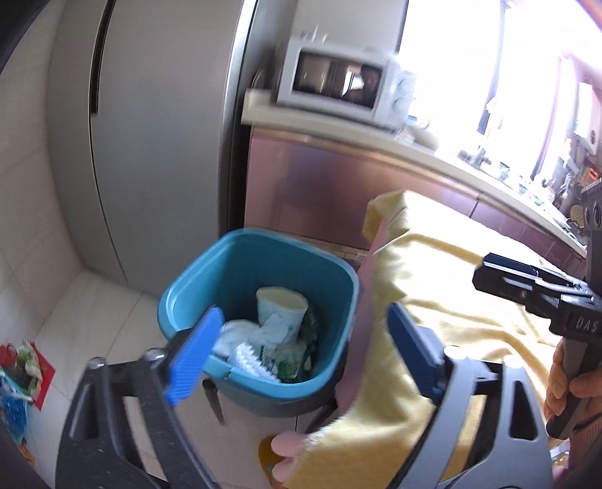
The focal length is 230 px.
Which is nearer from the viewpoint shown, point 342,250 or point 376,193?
point 376,193

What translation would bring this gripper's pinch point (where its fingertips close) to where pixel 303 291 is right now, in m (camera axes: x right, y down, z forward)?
(0.001, 0.034, 0.201)

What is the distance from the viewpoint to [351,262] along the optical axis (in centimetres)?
75.6

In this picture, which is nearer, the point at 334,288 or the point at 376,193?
the point at 334,288

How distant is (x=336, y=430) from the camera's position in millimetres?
115

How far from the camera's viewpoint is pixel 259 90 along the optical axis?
1.799 feet

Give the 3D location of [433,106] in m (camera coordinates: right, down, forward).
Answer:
(0.678, -0.717, 0.915)

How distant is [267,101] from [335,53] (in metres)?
0.276

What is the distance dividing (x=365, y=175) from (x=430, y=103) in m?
0.774

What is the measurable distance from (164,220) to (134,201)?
0.130 meters

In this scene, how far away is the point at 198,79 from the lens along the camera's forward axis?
383mm

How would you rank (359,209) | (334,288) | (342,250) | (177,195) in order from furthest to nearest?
1. (342,250)
2. (359,209)
3. (177,195)
4. (334,288)

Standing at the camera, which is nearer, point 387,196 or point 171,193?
point 387,196

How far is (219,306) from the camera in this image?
12.69 inches

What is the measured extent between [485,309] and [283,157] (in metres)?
0.552

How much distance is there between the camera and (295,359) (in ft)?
0.960

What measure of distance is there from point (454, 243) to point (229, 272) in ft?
1.083

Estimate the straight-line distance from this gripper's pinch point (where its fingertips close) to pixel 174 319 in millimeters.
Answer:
162

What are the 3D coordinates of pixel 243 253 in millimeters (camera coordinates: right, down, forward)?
(-84, 13, 321)

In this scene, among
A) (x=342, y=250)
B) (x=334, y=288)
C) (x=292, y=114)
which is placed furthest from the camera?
(x=342, y=250)

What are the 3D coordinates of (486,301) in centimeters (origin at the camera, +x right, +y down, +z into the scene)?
(22.0, 6.9, 20.8)

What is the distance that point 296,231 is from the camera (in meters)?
0.713

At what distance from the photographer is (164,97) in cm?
40.2

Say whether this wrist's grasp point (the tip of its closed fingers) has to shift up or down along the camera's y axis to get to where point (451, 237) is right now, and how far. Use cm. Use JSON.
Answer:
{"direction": "up", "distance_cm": 4.5}

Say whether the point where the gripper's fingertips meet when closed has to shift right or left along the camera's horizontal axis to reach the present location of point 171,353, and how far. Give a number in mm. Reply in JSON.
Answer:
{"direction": "left", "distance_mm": 49}

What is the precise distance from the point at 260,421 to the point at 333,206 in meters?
0.746

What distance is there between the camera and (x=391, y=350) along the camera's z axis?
159mm
